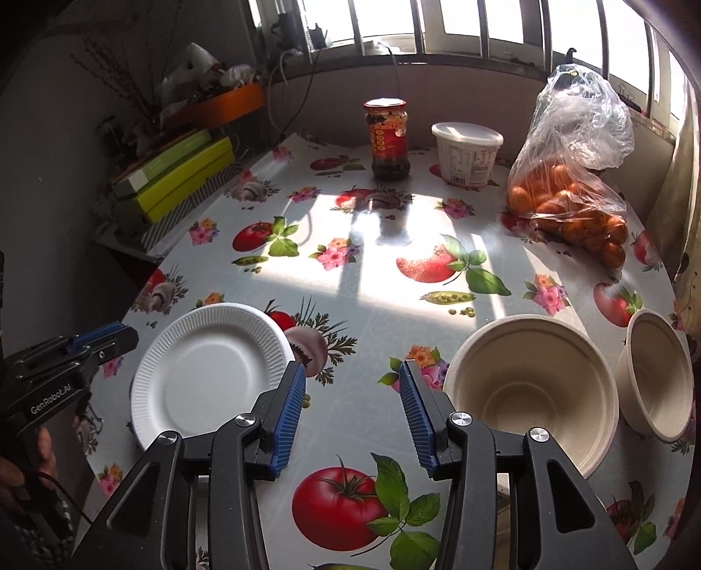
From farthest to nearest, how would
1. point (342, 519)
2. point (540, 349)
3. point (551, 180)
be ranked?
point (551, 180), point (540, 349), point (342, 519)

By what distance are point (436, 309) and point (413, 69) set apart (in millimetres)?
532

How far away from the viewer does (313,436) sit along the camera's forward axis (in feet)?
0.61

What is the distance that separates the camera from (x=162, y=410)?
203 mm

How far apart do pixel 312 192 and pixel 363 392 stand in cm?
34.9

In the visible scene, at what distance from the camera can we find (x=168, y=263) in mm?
351

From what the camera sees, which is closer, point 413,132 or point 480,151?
point 480,151

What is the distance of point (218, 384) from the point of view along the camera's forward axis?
0.22 m

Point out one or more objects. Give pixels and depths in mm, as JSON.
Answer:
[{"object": "large bowl", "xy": [533, 389], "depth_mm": 171}]

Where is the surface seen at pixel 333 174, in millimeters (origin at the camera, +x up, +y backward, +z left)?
(232, -470, 32)

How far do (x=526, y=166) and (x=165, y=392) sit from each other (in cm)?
51.3

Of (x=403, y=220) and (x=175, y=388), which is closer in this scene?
(x=175, y=388)

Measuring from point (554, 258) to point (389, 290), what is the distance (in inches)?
8.61

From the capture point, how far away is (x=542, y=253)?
269mm

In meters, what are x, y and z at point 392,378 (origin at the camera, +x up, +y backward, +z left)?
(-0.065, -0.208, -0.034)

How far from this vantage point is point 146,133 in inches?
23.20

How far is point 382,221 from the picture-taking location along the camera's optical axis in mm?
343

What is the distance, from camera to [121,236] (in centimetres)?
50.4
